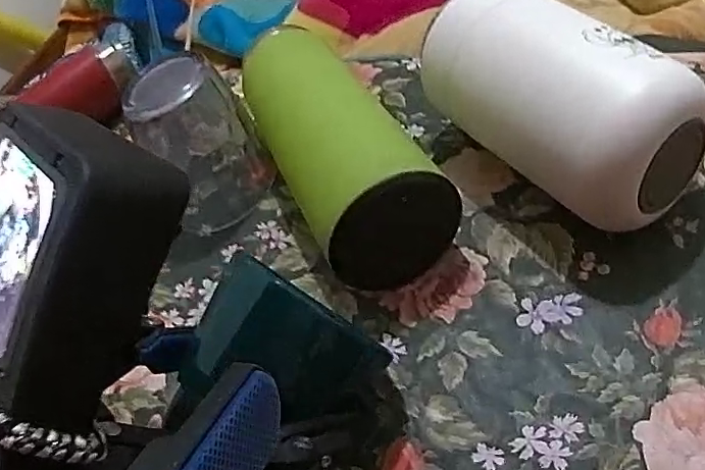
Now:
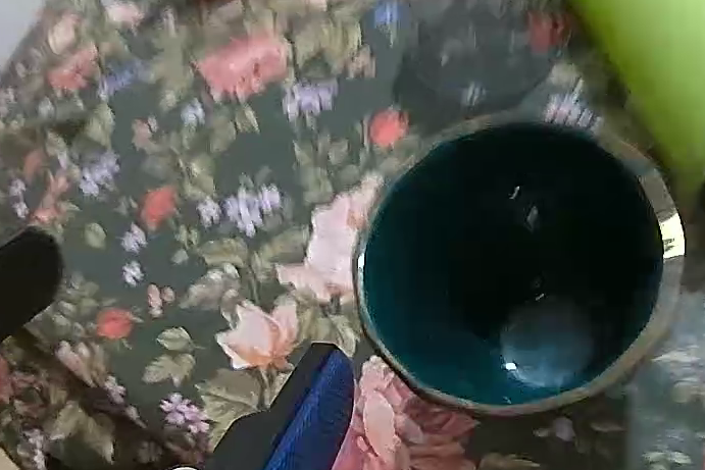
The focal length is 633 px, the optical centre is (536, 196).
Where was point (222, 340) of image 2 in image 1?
hidden
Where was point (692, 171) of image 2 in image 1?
[326, 256]
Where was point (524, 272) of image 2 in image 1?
hidden
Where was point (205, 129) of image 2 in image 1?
hidden
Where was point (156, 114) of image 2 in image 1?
out of view
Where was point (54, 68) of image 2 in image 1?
out of view
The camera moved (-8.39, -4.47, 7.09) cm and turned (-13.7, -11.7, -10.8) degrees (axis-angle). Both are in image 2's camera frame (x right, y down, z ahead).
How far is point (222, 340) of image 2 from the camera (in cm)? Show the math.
Same point in image 1: hidden, so can't triangulate
Estimated depth ≈ 23.2 cm
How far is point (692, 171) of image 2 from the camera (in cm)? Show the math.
Same point in image 1: (326, 256)
Lens distortion: too large to triangulate
Estimated depth ≈ 19.8 cm
